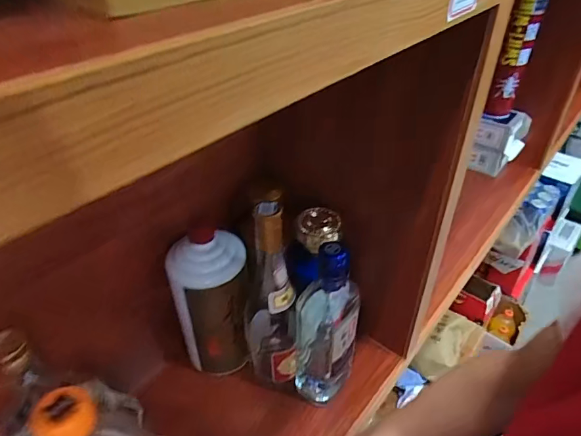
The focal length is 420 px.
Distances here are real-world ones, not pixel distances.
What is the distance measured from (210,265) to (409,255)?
0.307m

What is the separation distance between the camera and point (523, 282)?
1779mm

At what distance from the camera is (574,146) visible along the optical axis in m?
1.921

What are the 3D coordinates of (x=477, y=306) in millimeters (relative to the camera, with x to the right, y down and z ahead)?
(531, 251, 1195)

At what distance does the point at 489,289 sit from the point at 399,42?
3.821ft

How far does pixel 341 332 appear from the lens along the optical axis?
483 millimetres

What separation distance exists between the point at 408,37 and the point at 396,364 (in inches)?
18.83

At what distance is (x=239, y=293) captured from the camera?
1.745 feet

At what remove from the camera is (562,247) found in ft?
6.569

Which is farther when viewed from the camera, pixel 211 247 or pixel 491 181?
pixel 491 181

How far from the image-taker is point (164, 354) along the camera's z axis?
1.868 feet

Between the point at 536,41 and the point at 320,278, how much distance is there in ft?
2.396

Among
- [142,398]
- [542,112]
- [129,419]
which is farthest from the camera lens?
[542,112]

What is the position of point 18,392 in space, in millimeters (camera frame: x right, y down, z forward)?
(-248, 159, 382)

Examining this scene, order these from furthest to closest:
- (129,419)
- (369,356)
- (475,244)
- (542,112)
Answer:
(542,112), (475,244), (369,356), (129,419)

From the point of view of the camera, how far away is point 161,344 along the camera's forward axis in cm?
56.9

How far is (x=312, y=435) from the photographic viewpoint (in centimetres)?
50.6

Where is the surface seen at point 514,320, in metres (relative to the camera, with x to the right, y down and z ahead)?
(0.833, 0.380, 1.565)

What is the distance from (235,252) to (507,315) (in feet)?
4.697

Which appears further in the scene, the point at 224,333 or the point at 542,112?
the point at 542,112

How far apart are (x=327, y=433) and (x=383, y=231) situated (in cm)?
27.7

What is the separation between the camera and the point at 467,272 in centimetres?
72.1
